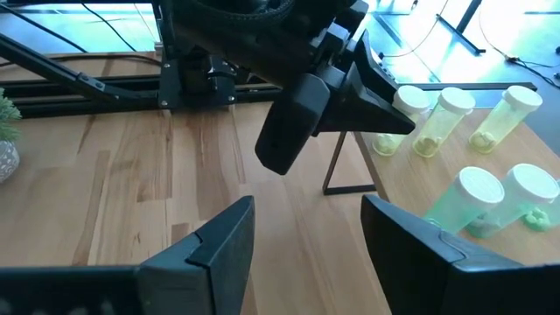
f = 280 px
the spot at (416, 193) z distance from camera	23 cm
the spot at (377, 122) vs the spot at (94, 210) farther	The spot at (94, 210)
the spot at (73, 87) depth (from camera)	41 cm
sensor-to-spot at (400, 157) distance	26 cm
